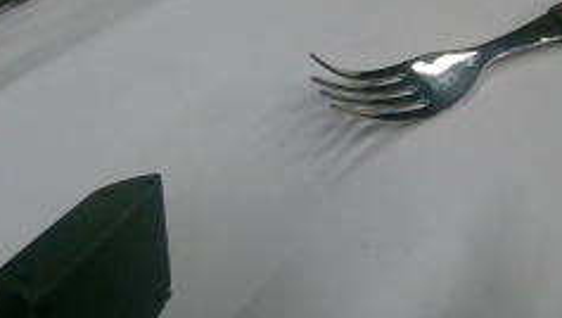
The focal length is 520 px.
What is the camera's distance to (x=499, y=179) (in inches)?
5.88

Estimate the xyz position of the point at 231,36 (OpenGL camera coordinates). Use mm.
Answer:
(-17, 43, -184)

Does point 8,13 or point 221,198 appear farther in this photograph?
point 8,13

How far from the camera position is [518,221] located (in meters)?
0.141

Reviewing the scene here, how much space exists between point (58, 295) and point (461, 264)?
10.2cm

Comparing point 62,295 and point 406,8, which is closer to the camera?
point 62,295

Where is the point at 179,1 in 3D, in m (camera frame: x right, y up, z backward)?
(-0.037, 0.058, -0.195)

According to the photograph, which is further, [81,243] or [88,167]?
[88,167]

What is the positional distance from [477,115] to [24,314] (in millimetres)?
143

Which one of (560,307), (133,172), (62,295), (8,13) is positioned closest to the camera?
(62,295)

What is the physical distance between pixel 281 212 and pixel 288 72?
54mm

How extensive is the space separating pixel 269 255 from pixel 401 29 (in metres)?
0.102

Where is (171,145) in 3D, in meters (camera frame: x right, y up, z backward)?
(-0.031, 0.004, -0.155)

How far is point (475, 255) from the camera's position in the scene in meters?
0.135

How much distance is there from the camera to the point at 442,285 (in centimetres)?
13.0

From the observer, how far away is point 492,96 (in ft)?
0.556

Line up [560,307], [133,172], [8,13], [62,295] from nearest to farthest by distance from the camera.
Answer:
[62,295]
[560,307]
[133,172]
[8,13]

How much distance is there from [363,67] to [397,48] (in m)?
0.017

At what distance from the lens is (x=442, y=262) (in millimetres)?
133

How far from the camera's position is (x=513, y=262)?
0.133 metres

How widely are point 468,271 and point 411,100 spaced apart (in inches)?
2.37

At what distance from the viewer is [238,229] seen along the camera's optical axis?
139mm

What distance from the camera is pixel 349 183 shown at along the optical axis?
0.148m
